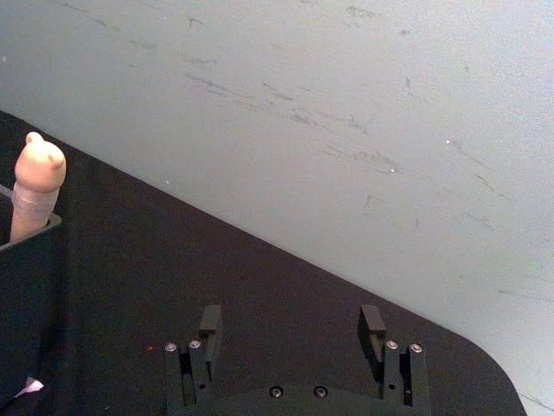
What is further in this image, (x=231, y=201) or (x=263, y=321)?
(x=231, y=201)

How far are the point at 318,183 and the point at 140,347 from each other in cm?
25.6

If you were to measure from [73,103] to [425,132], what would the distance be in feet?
1.513

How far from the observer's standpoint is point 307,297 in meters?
0.392

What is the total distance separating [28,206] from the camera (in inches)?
5.80

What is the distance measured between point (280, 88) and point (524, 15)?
23.4cm

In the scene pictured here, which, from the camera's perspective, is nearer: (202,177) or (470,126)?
(470,126)

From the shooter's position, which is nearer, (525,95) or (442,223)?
(525,95)

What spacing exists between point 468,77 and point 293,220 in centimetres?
24.5

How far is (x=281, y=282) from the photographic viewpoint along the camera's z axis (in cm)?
39.9

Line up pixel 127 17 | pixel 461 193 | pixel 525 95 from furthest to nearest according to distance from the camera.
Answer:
pixel 127 17
pixel 461 193
pixel 525 95

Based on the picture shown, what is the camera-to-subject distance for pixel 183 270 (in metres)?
0.366

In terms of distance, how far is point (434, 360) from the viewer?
1.234 feet

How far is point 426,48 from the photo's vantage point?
0.331m

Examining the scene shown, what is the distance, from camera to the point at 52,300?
29.2 centimetres

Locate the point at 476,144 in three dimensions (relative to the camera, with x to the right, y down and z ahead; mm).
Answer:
(208, -66, 349)

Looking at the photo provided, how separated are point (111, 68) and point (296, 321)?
390 millimetres

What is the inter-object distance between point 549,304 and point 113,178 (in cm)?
55.0

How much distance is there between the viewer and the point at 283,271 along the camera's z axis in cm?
41.3

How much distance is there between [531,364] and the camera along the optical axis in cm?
41.8

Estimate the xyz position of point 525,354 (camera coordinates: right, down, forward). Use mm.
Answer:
(307, 179, 415)

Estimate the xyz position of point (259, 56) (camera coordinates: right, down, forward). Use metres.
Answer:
(-0.018, -0.170, 0.381)

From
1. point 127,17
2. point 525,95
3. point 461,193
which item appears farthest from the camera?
point 127,17
